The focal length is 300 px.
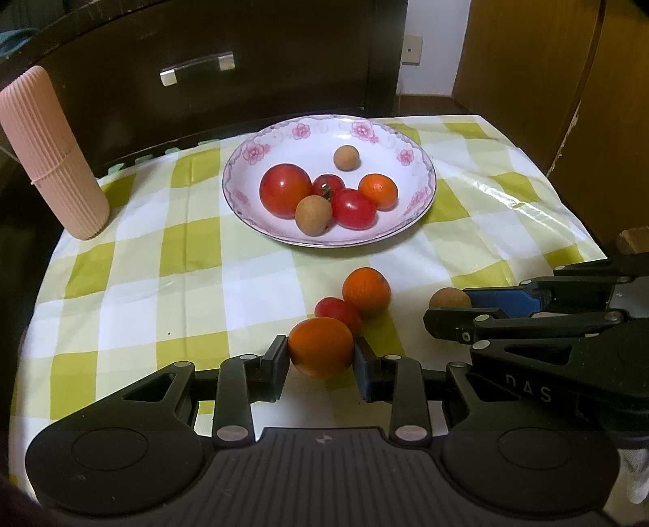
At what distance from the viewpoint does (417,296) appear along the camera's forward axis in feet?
0.707

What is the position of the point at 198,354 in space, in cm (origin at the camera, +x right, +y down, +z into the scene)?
(-8.5, 5.4, 19.0)

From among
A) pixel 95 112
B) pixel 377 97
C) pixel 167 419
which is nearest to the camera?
pixel 167 419

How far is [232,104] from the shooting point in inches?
13.59

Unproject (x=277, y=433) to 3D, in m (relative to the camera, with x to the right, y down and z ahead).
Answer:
(-0.010, 0.036, 0.062)

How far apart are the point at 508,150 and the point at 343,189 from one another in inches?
9.58

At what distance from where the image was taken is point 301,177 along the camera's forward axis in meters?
0.228

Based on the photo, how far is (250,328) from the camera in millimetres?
203

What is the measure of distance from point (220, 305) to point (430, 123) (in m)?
0.329

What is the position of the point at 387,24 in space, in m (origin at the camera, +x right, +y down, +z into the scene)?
(0.085, -0.334, 0.296)

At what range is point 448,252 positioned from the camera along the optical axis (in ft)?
0.774

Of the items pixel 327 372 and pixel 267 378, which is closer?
pixel 267 378

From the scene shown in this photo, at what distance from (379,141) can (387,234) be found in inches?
5.61

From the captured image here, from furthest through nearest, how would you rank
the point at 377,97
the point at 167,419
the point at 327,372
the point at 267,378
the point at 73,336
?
the point at 377,97 > the point at 73,336 > the point at 327,372 > the point at 267,378 > the point at 167,419

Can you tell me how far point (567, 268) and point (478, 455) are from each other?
0.145 meters

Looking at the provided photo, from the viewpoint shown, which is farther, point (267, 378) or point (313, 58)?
point (313, 58)

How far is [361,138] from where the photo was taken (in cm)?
29.8

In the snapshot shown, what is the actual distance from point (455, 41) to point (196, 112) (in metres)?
0.827

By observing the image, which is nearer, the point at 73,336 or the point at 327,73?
the point at 73,336

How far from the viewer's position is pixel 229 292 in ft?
0.717

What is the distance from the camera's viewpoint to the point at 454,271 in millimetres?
226

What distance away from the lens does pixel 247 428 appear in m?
0.064

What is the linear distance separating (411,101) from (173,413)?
1.003m
